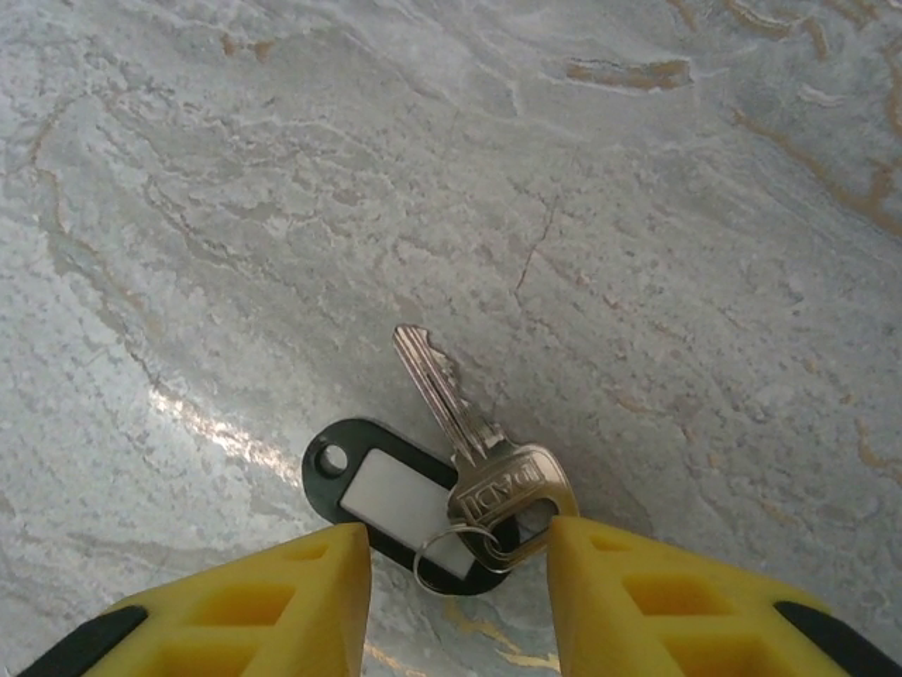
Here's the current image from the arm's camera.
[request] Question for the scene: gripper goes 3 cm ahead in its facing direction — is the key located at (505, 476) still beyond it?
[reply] No.
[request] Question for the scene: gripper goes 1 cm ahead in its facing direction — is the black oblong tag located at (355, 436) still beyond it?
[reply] Yes.
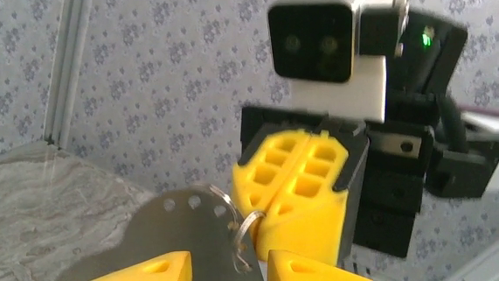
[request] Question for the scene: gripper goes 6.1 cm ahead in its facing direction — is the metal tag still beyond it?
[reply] No.
